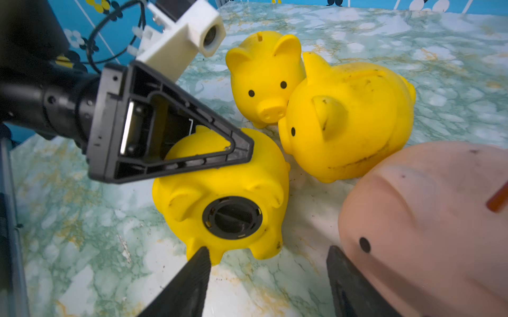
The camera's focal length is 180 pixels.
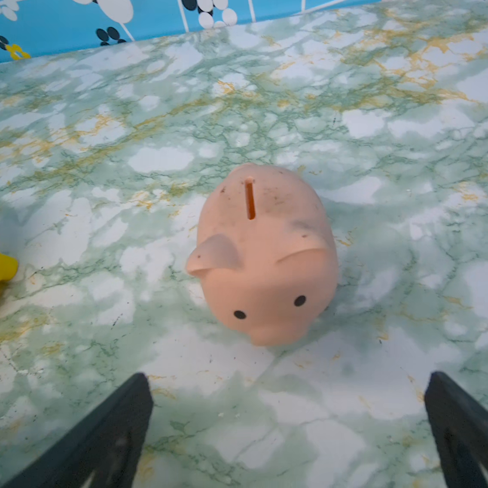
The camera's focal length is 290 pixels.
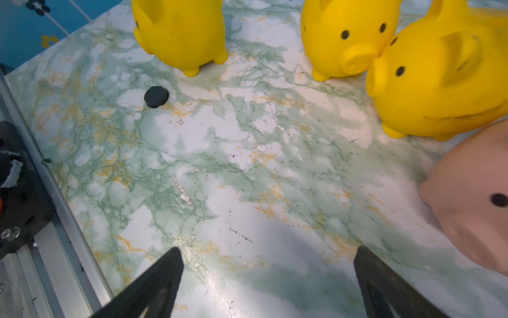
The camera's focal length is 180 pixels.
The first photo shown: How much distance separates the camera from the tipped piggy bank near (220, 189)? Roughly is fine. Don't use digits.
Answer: twelve centimetres
